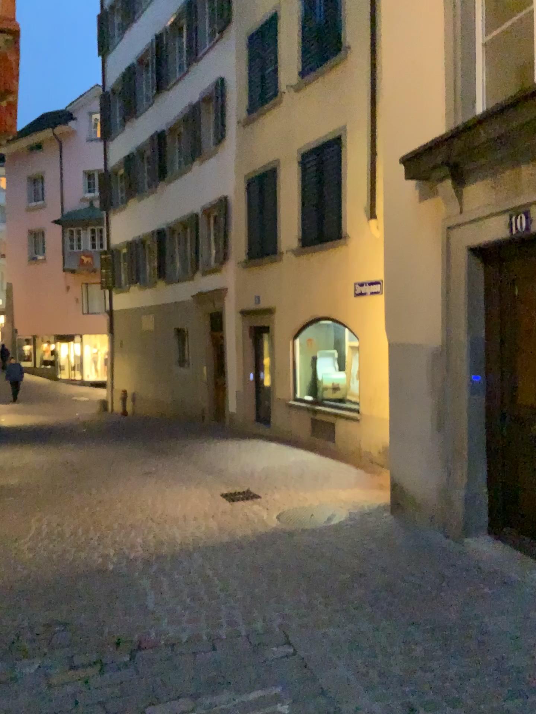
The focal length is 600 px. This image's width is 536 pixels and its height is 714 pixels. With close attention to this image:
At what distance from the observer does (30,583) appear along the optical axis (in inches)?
161

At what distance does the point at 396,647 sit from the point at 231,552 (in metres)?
1.83

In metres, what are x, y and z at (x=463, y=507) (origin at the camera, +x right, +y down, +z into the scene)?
(1.59, 1.28, 4.81)

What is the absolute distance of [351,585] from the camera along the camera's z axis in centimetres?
387

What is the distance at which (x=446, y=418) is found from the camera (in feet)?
16.1

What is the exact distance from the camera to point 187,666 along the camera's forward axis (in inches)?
115

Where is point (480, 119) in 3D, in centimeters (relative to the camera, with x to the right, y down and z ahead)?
(145, -156, 404)

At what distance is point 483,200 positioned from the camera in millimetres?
4406

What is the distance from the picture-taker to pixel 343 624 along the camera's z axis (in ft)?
10.9

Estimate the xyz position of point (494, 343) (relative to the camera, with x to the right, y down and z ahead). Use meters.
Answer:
(1.78, -0.05, 4.65)

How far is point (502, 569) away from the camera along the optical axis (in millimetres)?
4066

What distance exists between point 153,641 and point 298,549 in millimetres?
1663

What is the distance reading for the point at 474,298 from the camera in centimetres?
468

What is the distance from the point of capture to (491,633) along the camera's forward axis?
10.3 ft
